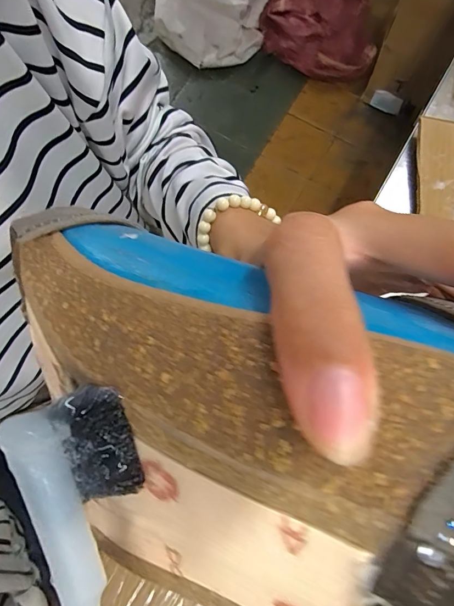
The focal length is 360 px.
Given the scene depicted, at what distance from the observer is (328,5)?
1246 mm

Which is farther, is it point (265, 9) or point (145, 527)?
point (265, 9)

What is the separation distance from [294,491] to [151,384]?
34 mm

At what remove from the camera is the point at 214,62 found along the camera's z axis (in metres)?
1.364

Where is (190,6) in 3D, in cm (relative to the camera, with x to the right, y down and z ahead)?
(-12.9, -106.5, 127.1)

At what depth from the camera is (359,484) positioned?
5.7 centimetres

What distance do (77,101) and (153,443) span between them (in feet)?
0.683

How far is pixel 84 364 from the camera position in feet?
0.262

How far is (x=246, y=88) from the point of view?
4.443 feet

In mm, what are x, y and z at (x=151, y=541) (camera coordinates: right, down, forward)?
(-18, 57, 90)

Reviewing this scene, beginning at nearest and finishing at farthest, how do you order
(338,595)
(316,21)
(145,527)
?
(338,595) < (145,527) < (316,21)

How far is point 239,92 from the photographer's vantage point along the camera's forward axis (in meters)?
1.367

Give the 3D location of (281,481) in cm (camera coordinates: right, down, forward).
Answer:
(1.0, 3.1, 6.3)

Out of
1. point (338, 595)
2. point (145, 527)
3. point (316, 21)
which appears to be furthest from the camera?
point (316, 21)

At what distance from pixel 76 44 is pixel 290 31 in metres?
1.472

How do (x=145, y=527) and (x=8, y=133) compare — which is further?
(x=8, y=133)

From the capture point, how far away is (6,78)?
173 mm

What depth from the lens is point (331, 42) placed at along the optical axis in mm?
1272

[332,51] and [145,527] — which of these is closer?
[145,527]

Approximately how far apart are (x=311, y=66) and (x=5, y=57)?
1.471 meters

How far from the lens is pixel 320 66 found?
1326 millimetres

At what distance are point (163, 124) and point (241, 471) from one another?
281 mm

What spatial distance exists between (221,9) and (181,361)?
159.6 cm
